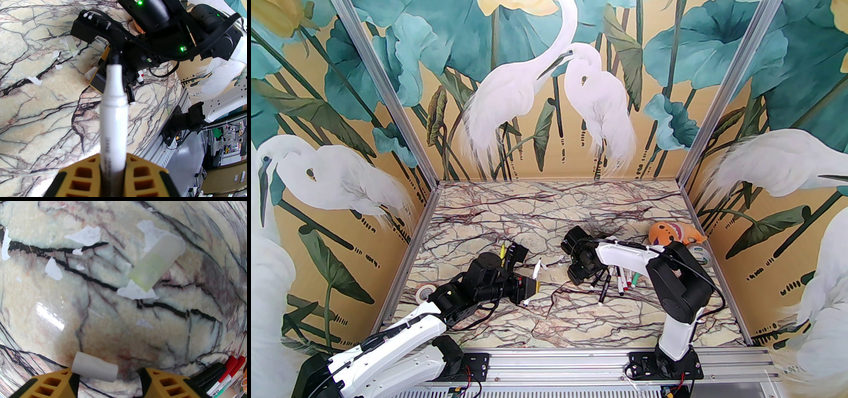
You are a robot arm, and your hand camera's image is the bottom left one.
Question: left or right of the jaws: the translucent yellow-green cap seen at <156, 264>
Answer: right

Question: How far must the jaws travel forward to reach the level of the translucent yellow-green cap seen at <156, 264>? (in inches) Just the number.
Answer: 0.6

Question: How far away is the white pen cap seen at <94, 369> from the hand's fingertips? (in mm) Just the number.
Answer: 18

